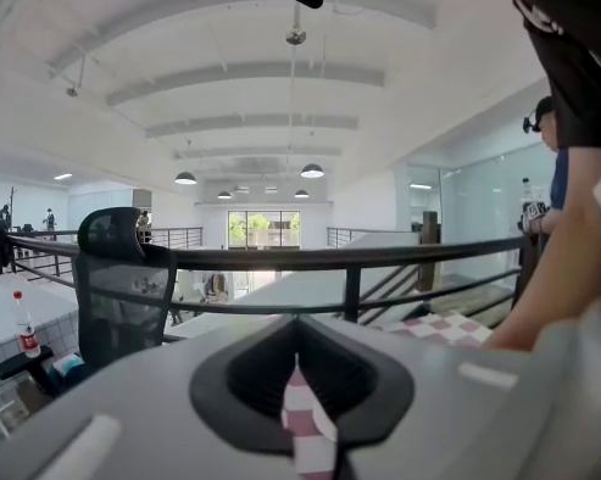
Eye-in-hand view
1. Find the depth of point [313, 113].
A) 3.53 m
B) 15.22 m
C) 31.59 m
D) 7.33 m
A
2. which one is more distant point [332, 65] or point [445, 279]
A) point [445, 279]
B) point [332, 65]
A
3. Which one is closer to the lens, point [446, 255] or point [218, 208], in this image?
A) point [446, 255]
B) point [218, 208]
A
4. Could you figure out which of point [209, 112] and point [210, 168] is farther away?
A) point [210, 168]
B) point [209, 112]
A
